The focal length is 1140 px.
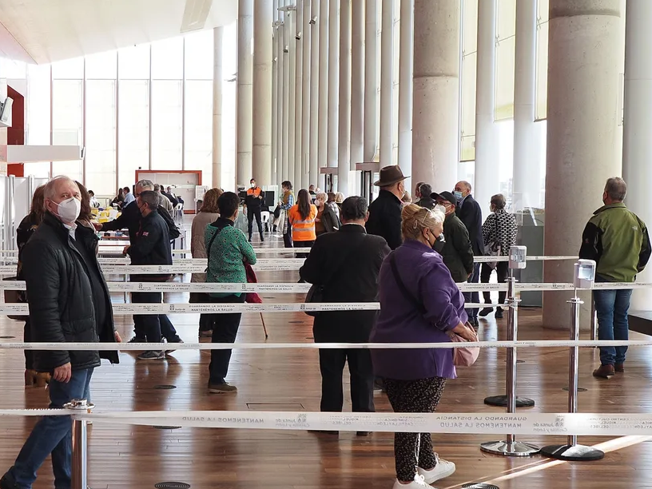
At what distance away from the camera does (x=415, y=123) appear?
20.6 meters

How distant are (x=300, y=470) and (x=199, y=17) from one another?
178 ft

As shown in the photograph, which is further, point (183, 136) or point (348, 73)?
point (183, 136)

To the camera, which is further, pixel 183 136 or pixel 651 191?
pixel 183 136

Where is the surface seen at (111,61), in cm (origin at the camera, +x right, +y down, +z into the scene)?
(-1158, -996, 6075)

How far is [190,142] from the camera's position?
61.3 meters

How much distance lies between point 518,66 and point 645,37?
5745 mm

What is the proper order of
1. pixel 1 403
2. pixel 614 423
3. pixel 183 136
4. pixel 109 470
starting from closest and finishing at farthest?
pixel 614 423 < pixel 109 470 < pixel 1 403 < pixel 183 136

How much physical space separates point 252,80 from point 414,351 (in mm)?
40925

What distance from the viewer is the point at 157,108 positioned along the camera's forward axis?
201ft

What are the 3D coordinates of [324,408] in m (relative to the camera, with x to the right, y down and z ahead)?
(-0.01, 1.03, 7.21)

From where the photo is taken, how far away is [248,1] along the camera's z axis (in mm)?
49940

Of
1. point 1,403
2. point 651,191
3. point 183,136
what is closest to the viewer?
point 1,403

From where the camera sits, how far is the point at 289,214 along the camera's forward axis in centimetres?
2115

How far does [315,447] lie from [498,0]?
17.7 m

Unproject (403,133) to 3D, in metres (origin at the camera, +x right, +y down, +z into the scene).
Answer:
(1.74, -2.53, 26.54)

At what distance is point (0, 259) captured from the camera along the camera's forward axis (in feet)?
50.7

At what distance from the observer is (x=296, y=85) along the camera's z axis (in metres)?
46.7

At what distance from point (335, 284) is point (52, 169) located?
56362mm

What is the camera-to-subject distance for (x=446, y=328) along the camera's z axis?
5743 mm

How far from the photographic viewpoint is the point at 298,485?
19.8 ft

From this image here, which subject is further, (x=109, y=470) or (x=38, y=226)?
(x=109, y=470)

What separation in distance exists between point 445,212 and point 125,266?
3.11 m
